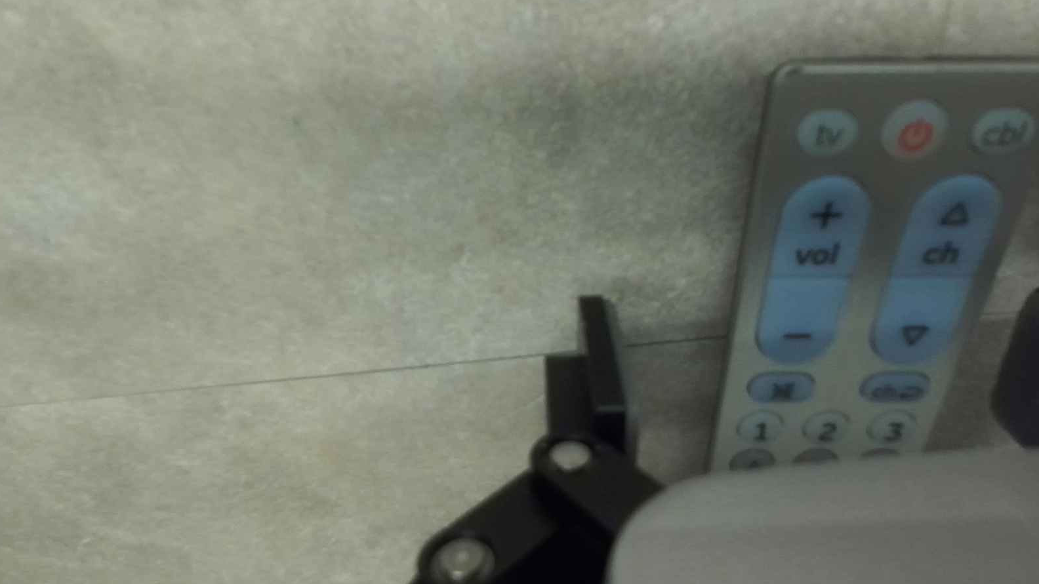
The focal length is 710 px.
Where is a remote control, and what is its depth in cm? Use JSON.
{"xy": [902, 141], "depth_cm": 11.7}
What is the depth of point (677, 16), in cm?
12.0
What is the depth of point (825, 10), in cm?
11.9
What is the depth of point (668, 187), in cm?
14.2
